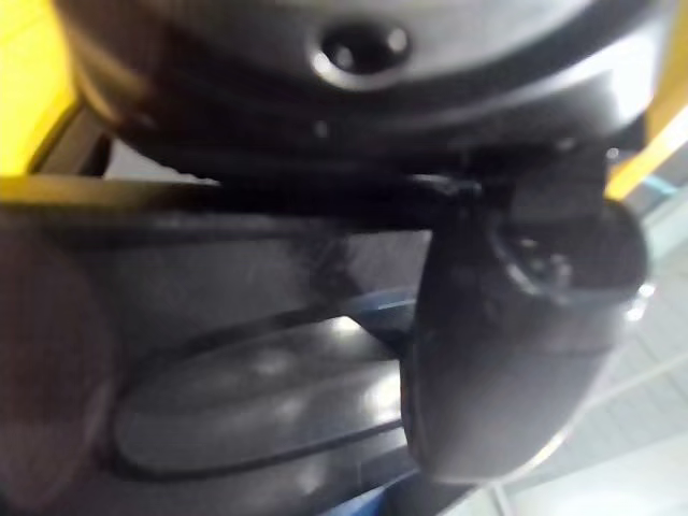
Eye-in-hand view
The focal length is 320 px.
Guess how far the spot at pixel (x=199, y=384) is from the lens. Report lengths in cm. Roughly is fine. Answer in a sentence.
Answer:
From where the picture was taken, the spot at pixel (x=199, y=384) is about 7 cm away.
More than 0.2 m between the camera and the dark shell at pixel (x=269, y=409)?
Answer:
No.
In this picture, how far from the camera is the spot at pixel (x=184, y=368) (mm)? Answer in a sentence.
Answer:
Measured from the camera, the spot at pixel (x=184, y=368) is 66 mm away.
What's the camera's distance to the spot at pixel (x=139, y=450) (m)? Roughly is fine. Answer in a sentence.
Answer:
Along the camera's viewing axis, the spot at pixel (x=139, y=450) is 0.07 m out.
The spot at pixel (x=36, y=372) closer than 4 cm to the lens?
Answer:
No.
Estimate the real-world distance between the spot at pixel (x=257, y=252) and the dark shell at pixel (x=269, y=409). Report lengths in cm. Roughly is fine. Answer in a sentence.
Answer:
The spot at pixel (x=257, y=252) and the dark shell at pixel (x=269, y=409) sit about 4 cm from each other.
